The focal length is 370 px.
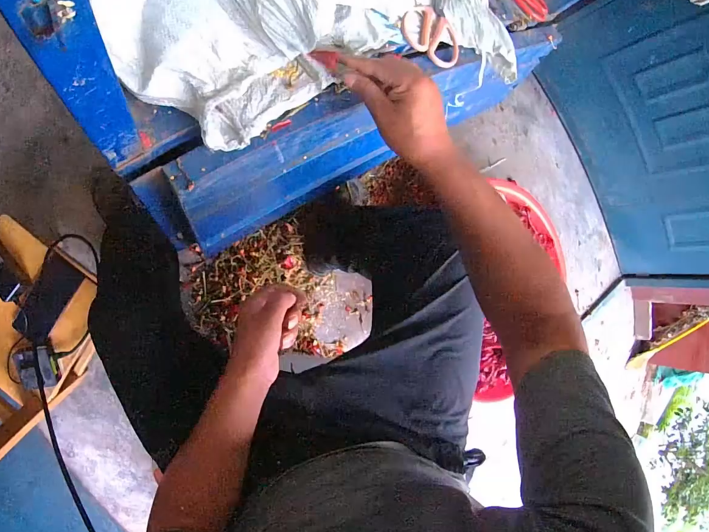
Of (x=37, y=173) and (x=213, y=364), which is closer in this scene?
(x=213, y=364)

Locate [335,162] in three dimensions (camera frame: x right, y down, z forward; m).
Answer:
(-0.027, -0.165, 0.581)

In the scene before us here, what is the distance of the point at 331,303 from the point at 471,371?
52.8 centimetres

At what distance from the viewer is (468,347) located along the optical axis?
1.717 ft

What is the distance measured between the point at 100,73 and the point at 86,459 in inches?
40.24

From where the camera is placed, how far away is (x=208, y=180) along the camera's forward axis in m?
0.36

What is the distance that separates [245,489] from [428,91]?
49.1cm

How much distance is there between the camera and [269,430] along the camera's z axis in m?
0.41

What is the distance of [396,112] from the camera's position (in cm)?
35.0

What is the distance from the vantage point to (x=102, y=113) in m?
0.21

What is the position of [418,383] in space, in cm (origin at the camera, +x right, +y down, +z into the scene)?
(9.2, 15.7, 48.7)

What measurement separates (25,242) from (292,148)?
50.3cm

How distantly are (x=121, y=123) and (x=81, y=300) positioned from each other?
1.398ft

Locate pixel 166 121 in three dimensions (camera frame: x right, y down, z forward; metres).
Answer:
(-0.187, -0.154, 0.332)

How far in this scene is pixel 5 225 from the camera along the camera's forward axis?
1.447 ft

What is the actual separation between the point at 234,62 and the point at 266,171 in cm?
15.7

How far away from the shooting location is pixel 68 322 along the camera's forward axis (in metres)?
0.49

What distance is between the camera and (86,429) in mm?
710

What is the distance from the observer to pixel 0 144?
61.0cm

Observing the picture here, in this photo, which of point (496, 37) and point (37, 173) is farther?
point (37, 173)
